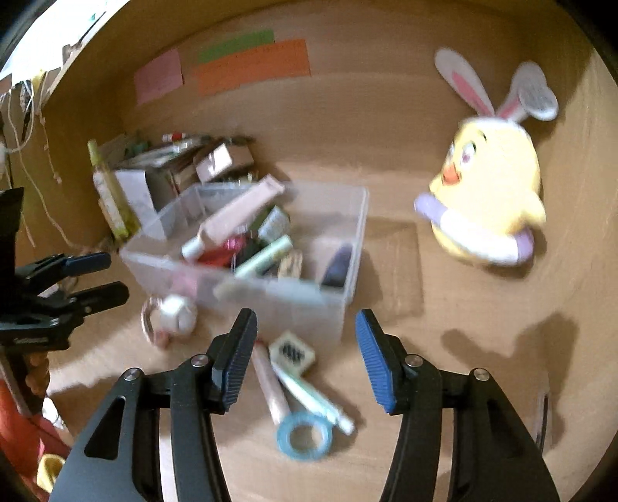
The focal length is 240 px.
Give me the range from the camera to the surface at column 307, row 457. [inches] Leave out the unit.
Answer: 4.8
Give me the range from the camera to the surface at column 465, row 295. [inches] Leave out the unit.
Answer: 8.7
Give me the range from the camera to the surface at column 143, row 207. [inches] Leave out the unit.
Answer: 13.3
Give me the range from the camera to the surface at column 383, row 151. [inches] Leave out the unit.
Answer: 12.7
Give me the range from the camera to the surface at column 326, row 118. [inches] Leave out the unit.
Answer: 12.4
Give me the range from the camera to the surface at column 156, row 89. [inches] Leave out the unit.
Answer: 12.8
